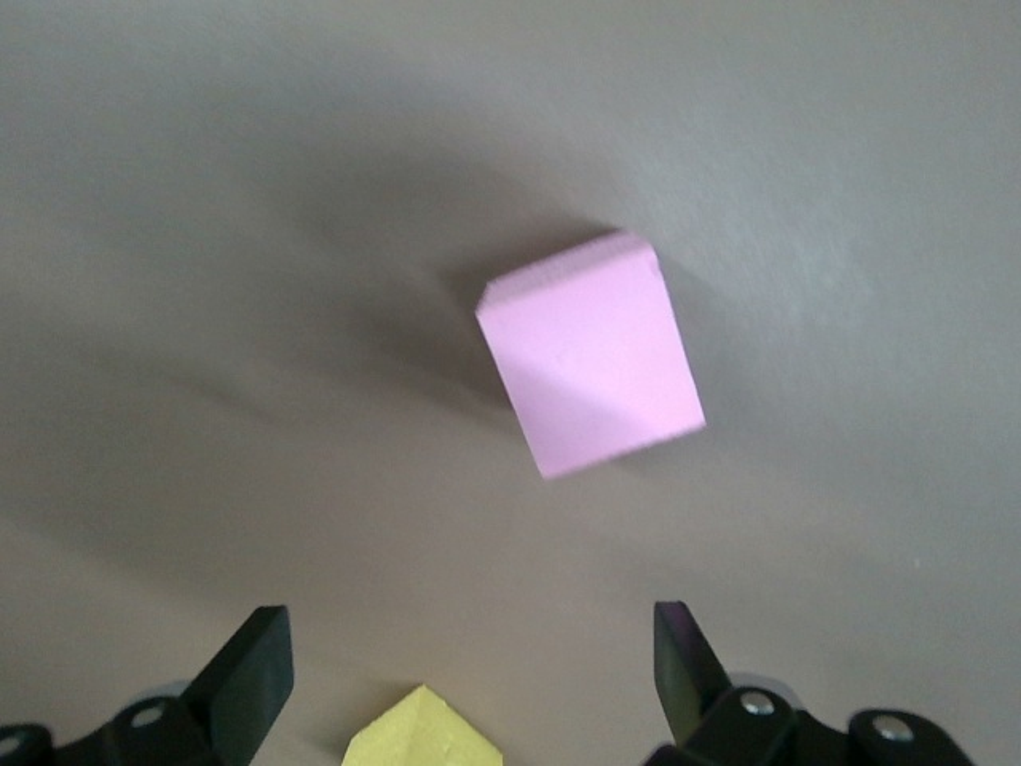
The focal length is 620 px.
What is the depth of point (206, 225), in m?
0.255
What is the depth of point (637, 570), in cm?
28.9
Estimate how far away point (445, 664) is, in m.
0.314
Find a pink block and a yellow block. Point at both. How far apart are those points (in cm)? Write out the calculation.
Pink block: pixel (579, 326), depth ~ 19.8 cm
Yellow block: pixel (420, 733), depth ~ 29.5 cm
Gap in the image plane ~ 19.7 cm
Depth gap = 29.5 - 19.8 = 9.7 cm
Straight-line distance = sqrt(gap in the image plane**2 + depth gap**2) = sqrt(19.7**2 + 9.7**2) = 22.0 cm
